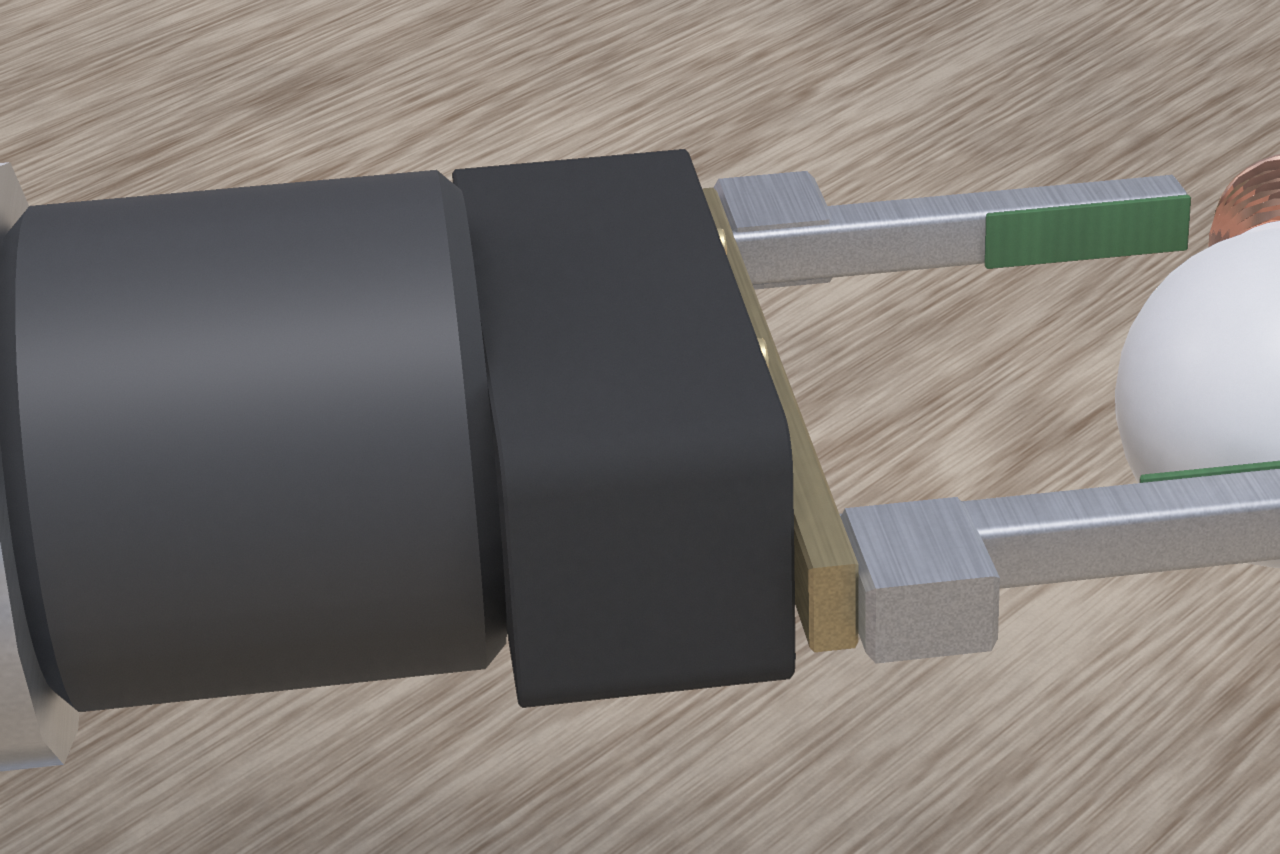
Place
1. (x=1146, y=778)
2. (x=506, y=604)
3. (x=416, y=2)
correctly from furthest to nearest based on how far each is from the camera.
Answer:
1. (x=416, y=2)
2. (x=1146, y=778)
3. (x=506, y=604)

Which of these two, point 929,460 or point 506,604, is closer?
point 506,604

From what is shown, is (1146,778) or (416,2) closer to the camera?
(1146,778)

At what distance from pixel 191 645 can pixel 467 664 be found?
0.037 metres

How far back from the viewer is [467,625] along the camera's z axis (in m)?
0.335

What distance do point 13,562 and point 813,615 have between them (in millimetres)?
98

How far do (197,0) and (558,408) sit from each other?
20.32 inches

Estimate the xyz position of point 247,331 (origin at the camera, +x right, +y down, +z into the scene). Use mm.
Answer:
(-48, -12, 323)

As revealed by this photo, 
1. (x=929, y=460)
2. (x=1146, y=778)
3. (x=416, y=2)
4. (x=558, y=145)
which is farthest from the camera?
(x=416, y=2)

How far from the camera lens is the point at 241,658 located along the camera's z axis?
13.16 inches

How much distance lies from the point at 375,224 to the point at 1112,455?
12.87 inches

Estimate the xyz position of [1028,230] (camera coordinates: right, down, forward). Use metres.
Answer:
(0.059, -0.030, 0.398)

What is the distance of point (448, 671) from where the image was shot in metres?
0.349

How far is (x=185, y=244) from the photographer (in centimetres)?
33.1

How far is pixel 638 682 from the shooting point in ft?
1.069

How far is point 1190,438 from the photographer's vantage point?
1.107 feet

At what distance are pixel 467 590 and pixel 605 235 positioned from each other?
0.059 m

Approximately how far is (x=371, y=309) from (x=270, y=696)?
233 mm

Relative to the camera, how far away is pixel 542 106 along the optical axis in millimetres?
756

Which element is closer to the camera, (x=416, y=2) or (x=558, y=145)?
(x=558, y=145)

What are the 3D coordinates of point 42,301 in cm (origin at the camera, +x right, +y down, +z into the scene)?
(-7.4, -1.5, 32.4)

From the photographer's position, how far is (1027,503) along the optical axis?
0.323 metres

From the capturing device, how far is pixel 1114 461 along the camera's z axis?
0.622 metres
